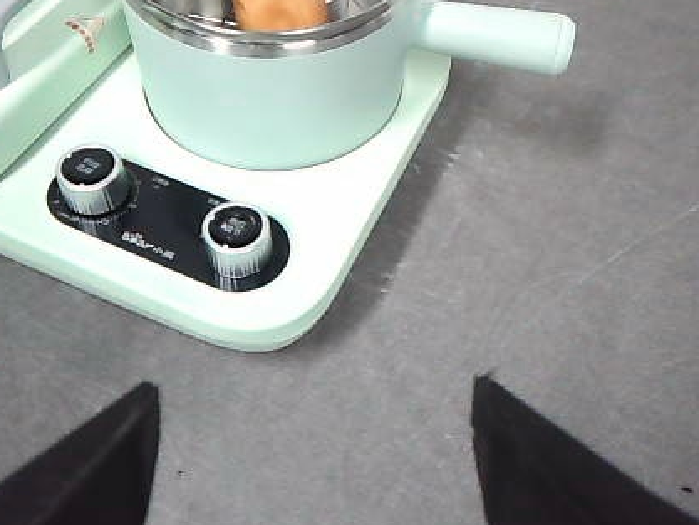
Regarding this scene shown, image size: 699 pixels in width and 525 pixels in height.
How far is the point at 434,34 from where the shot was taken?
392mm

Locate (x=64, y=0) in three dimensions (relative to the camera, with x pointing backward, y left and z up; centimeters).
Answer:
(-41.0, 15.9, 14.6)

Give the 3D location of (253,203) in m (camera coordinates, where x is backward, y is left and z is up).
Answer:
(-0.393, 0.050, 0.031)

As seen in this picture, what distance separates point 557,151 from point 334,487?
26.5cm

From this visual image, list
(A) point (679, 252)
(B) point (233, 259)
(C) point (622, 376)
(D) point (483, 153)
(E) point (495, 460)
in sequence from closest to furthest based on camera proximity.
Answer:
(E) point (495, 460) < (B) point (233, 259) < (C) point (622, 376) < (A) point (679, 252) < (D) point (483, 153)

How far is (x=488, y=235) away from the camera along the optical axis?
0.458m

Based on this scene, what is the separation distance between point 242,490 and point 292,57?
20.5cm

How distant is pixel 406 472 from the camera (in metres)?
0.375

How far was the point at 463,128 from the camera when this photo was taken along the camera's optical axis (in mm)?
508

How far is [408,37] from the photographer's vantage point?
387 millimetres

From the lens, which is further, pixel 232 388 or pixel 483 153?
pixel 483 153

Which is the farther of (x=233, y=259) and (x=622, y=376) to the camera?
(x=622, y=376)

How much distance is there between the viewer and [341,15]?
440mm

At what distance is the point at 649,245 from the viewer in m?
0.459

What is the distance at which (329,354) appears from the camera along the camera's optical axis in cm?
40.7

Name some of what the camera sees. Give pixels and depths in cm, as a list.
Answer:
- bare grey worktop (637, 245): 45.8 cm

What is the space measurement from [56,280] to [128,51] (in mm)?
146

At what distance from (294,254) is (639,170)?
9.83 inches
